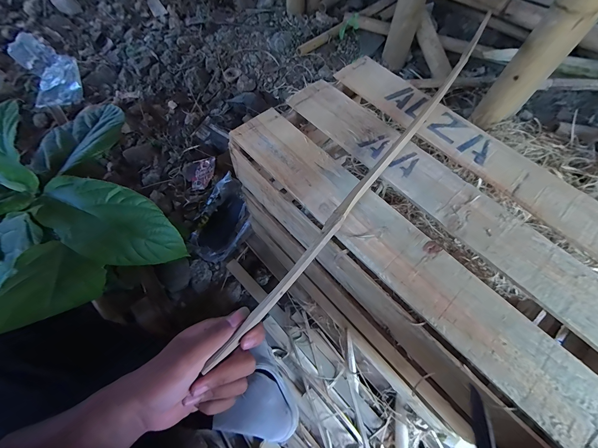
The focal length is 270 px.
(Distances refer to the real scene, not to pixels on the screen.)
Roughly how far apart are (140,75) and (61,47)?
0.396 m

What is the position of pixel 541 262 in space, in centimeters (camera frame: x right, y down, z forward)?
(31.8, 5.0, 35.0)

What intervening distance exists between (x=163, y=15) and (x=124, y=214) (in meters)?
1.189

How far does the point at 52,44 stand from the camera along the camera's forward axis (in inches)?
41.27

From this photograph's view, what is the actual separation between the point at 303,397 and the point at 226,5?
146.1 cm

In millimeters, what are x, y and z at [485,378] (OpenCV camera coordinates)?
(203, 168, 291)

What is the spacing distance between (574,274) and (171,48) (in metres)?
1.329

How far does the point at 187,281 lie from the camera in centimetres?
69.1

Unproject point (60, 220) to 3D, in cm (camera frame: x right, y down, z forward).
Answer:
(-34.8, -0.4, 39.0)

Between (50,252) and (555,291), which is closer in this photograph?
(555,291)

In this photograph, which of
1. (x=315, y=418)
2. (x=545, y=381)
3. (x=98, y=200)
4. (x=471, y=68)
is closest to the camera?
(x=545, y=381)

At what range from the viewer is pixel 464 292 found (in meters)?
0.330

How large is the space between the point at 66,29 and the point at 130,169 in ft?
2.476

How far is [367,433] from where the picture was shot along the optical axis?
1.864ft

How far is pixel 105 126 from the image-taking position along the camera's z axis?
489 mm

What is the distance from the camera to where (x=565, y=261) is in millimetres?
352

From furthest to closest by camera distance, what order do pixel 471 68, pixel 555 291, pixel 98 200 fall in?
1. pixel 471 68
2. pixel 98 200
3. pixel 555 291

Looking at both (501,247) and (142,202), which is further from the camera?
(142,202)

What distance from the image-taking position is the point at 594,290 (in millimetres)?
334

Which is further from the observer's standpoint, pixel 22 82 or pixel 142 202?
pixel 22 82

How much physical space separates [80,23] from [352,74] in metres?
1.283

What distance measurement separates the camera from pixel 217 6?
3.699 feet

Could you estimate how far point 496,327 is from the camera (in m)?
0.311
